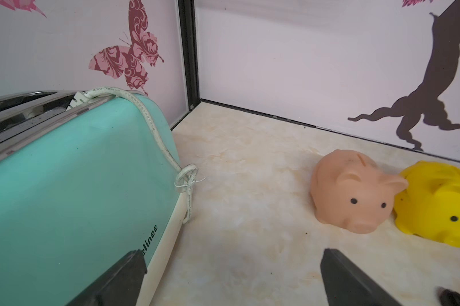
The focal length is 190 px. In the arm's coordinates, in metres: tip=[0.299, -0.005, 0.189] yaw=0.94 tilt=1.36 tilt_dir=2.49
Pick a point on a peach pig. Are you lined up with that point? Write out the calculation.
Peach pig: at (352, 191)
Going straight down, the gripper lands: below the picture
Offset right in the picture: about 0.164 m
Offset up in the picture: about 0.123 m
Picture right, in the arm's axes = (cos(yaw), sin(yaw)) = (cos(0.94), sin(0.94)) = (0.590, 0.808)
Picture up, in the arm's axes = (-sin(yaw), cos(yaw)) = (-0.808, 0.590)
Move = offset right * picture right + offset up * picture up = 0.164 * (0.590, 0.808) + 0.123 * (-0.808, 0.590) = (-0.003, 0.205) m
Target = tip + move = (0.299, -0.005) + (-0.003, 0.205) = (0.296, 0.200) m
Length of the move = sqrt((-0.003)^2 + 0.205^2) = 0.205 m
Lined up (within 0.02 m)? 0.205 >= 0.02, so no
